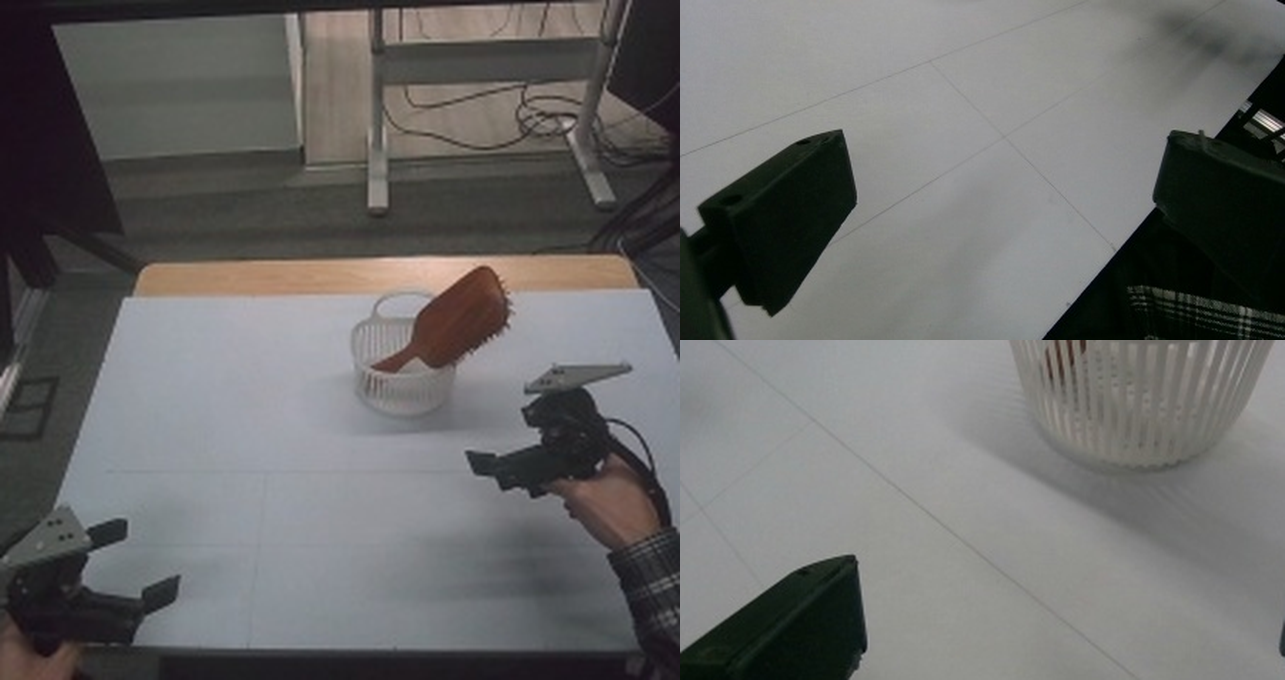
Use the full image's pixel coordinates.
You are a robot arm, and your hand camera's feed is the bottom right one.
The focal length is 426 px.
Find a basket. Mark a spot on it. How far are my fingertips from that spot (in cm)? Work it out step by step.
Where the fingertips would meet: at (1066, 573), depth ≈ 11.2 cm
Basket: at (1141, 387), depth ≈ 17.6 cm
Forward = object depth - fingertip depth = 17.6 - 11.2 = 6.4 cm
Right of the fingertips ≈ 3.7 cm
Down from the fingertips ≈ -7.3 cm
Straight-line distance = √(forward² + right² + down²) = √(6.4² + 3.7² + (-7.3)²) = 10.4 cm
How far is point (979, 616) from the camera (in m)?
0.208
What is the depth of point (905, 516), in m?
0.245
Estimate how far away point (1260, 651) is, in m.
0.178
